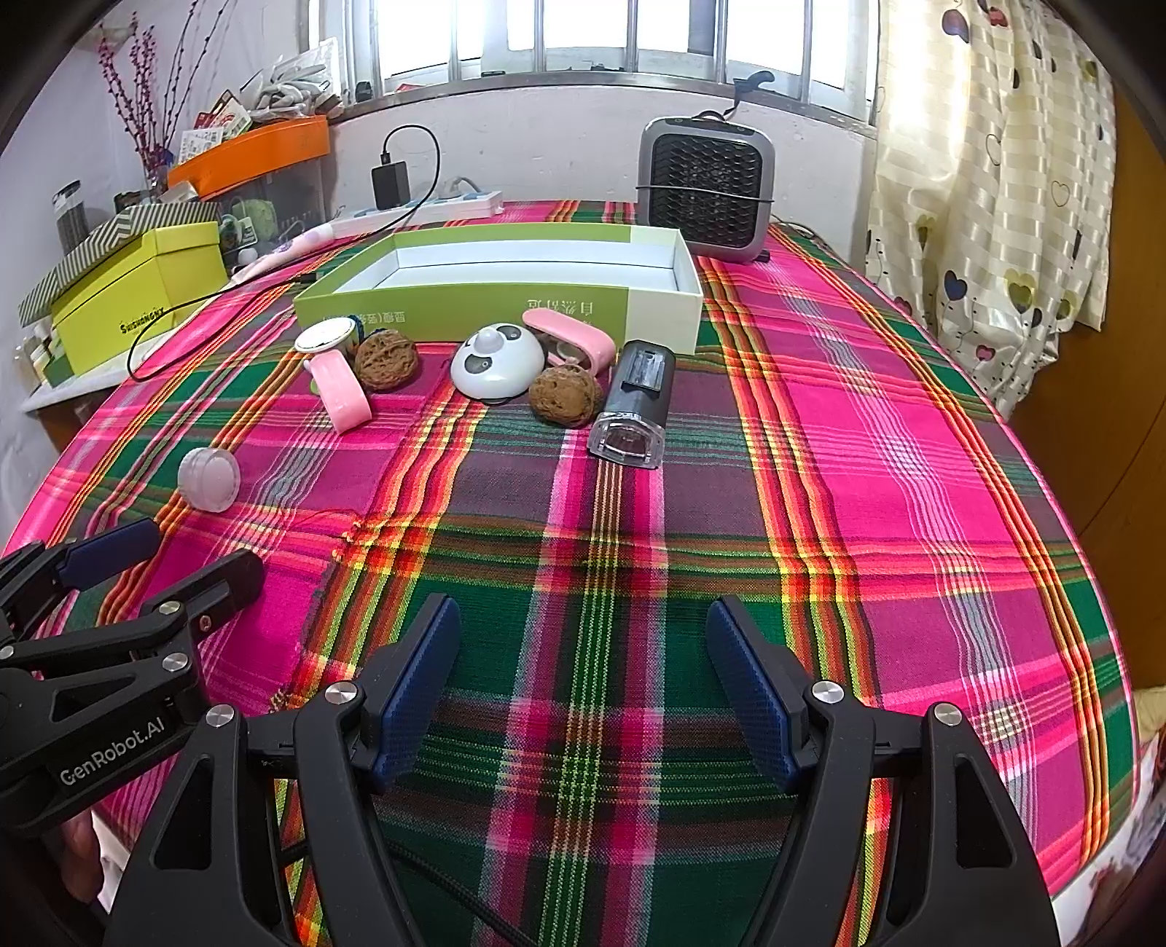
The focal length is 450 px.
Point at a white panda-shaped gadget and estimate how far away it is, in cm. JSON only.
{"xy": [496, 361], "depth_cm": 19.1}
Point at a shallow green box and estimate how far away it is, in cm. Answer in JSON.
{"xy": [467, 303], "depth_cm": 21.5}
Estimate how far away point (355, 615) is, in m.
0.121
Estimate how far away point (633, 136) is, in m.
0.528
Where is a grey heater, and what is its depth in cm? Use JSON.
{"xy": [705, 188], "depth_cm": 30.2}
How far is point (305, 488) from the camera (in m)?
0.158
